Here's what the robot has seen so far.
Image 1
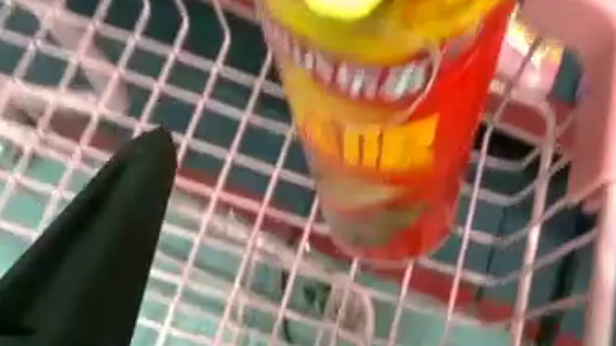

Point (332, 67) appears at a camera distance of 140 millimeters.
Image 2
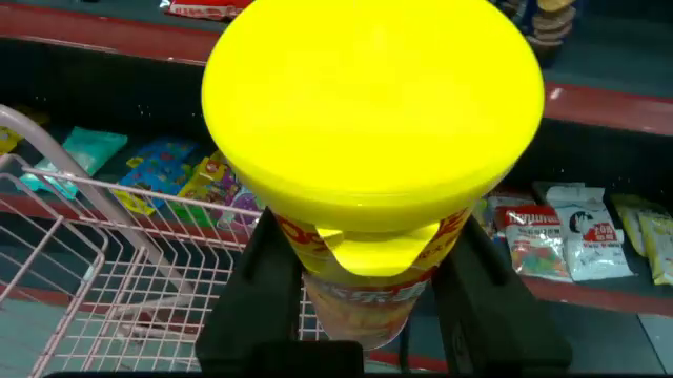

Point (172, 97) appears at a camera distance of 828 millimeters.
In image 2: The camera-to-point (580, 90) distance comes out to 392 millimeters.
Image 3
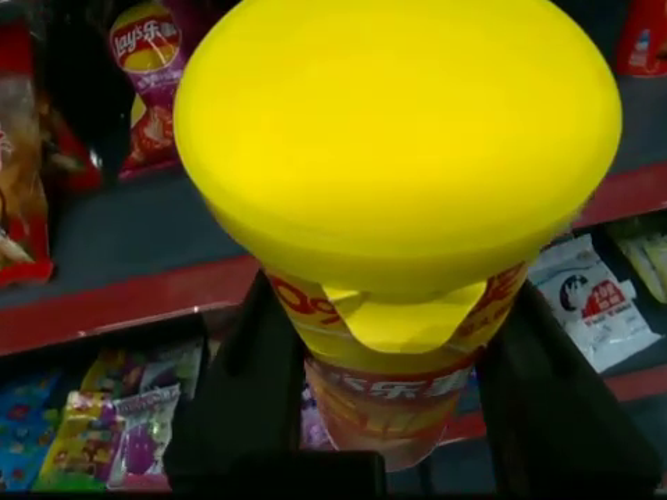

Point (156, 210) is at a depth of 455 millimeters.
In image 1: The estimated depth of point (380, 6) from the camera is 116 millimeters.
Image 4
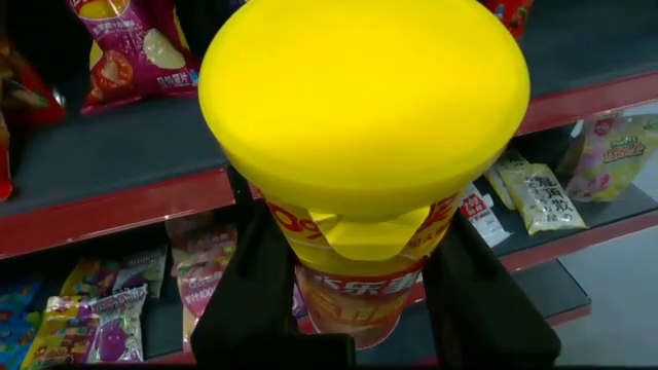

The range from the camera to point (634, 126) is 695 millimeters.
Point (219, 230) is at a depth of 778 millimeters.
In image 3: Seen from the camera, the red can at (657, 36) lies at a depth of 457 millimeters.
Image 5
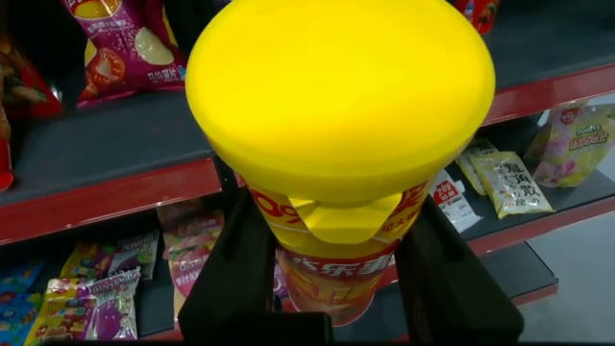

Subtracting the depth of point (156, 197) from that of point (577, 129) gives 358 millimeters.
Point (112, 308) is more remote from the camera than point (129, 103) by 202 millimeters.
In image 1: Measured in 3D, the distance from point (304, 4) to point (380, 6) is 16 millimeters.
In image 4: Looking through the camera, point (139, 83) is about 417 millimeters away.
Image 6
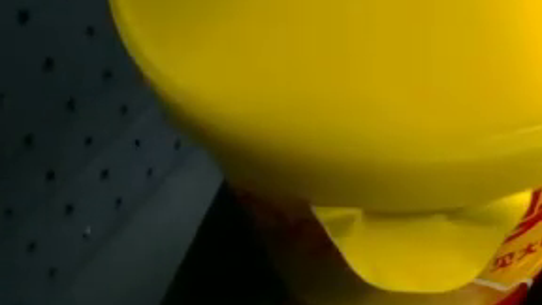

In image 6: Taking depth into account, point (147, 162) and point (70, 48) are 87 millimeters apart.
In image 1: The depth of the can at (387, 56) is 132 millimeters.
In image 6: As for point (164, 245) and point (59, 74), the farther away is point (164, 245).
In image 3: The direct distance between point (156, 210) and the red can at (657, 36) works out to 543 millimeters.
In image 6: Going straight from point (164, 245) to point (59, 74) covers 109 millimeters.
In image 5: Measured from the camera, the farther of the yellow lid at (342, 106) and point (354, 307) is point (354, 307).
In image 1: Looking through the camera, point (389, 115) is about 155 millimeters away.
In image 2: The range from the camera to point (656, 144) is 778 millimeters.
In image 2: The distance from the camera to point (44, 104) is 881 millimeters.
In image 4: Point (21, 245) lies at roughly 326 millimeters from the camera.
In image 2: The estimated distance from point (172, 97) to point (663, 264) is 1169 millimeters.
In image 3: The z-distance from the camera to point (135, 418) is 731 millimeters.
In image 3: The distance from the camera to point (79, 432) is 759 millimeters.
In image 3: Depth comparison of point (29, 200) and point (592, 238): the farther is point (592, 238).
